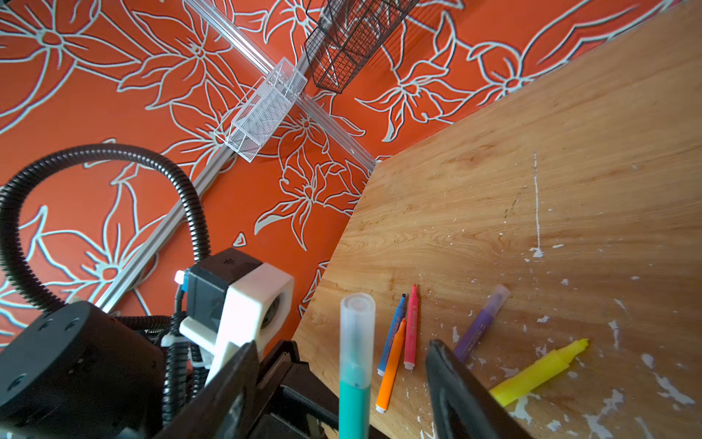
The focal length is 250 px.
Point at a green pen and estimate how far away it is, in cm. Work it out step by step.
Pixel: (357, 331)
Opposite edges: (340, 365), (372, 366)
Size in the image = sqrt((372 - 340)^2 + (366 - 365)^2) = 32 px
Actual size ≈ 1.4 cm
Distance = focal length * actual size / size in the image = 250 * 1.4 / 32 = 10.9 cm
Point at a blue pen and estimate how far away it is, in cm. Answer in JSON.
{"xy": [398, 316], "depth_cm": 40.6}
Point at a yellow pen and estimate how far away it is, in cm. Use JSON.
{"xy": [554, 361], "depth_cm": 22.5}
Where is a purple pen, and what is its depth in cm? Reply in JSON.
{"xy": [469, 340], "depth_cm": 29.5}
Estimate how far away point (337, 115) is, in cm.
86.1
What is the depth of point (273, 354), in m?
0.184
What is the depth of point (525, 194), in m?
0.359
